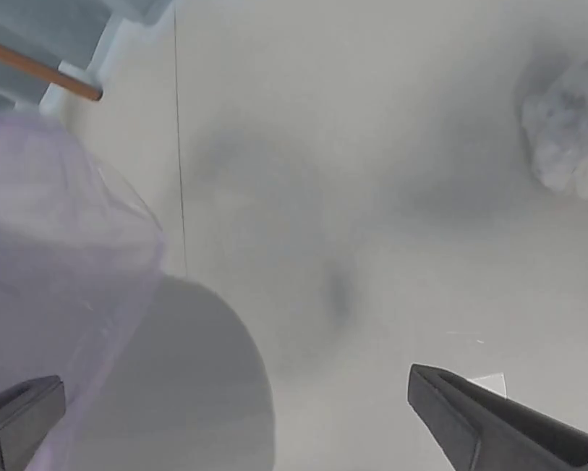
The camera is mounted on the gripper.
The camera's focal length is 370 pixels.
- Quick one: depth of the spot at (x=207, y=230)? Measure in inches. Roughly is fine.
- approx. 19 inches
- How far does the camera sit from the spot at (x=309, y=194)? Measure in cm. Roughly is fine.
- approx. 43 centimetres
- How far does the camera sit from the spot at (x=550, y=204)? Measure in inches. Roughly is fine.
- approx. 13 inches
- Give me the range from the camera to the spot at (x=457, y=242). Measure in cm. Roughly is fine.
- approx. 35 centimetres
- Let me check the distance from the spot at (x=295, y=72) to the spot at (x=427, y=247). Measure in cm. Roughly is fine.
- approx. 27 centimetres
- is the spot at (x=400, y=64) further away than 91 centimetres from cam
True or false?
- false
